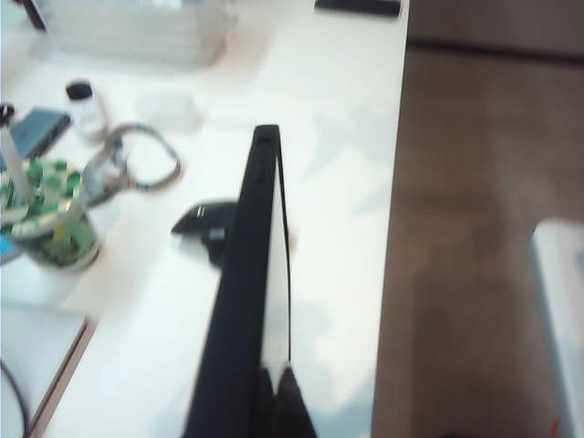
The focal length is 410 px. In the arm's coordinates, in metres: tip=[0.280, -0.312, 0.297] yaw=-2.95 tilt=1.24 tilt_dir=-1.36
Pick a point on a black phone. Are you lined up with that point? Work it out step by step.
Black phone: at (252, 283)
Going straight down, the gripper lands at: (259, 385)
Offset right in the image ≈ -0.001 m
Offset up in the image ≈ 0.012 m
Image right, in the arm's axes = (cos(yaw), sin(yaw)) = (cos(-2.95), sin(-2.95)) = (-0.982, -0.190)
Image up, in the arm's axes = (-sin(yaw), cos(yaw)) = (0.190, -0.982)
Move = offset right × image right + offset up × image up = -0.001 × (-0.982, -0.190) + 0.012 × (0.190, -0.982) = (0.003, -0.012) m
New position = tip + move = (0.280, -0.312) + (0.003, -0.012) = (0.283, -0.324) m
Length of the move = √(0.003² + (-0.012)²) = 0.012 m
Lined up (within 0.02 m)? 0.012 < 0.02, so yes
